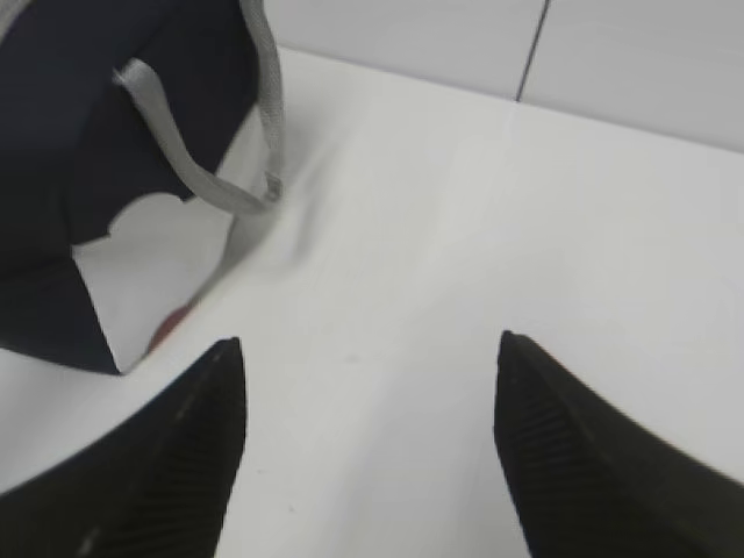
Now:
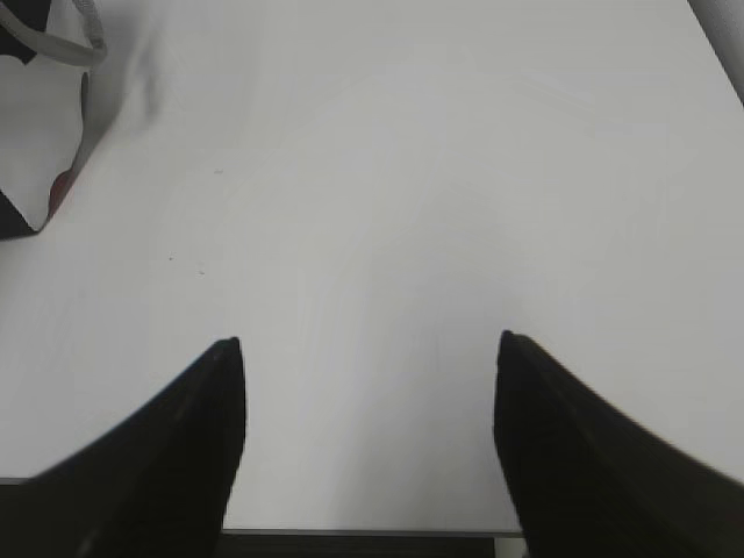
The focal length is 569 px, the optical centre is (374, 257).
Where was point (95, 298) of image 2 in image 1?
hidden
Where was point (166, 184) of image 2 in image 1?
[285, 357]
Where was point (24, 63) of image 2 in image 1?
[183, 200]
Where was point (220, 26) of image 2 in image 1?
[399, 163]
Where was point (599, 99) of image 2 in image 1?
out of view
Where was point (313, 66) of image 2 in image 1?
[493, 250]
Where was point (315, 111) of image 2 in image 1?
[484, 313]
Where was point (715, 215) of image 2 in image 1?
out of view
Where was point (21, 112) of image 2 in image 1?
[154, 247]
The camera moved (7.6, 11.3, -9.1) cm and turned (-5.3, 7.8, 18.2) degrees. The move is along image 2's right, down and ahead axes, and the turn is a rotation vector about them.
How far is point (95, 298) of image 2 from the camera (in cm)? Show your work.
Same point in image 1: hidden, so can't triangulate
Depth: about 39.9 cm
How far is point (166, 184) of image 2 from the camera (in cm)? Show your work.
Same point in image 1: (285, 357)
Lens distortion: small
Without the rotation = (285, 357) rotated by (5.3, -7.8, -18.2) degrees = (235, 342)
Parallax in y = 342 - 184 = 158 px
Pixels from centre = 342 - 257 = 85 px
Depth = (focal length * move down - pixels from centre * move ahead) / parallax = (569 * 11.3 - 85 * (-9.1)) / 158 = (6429.7 - (-773.5)) / 158 = 7203.2 / 158 = 45.6 cm
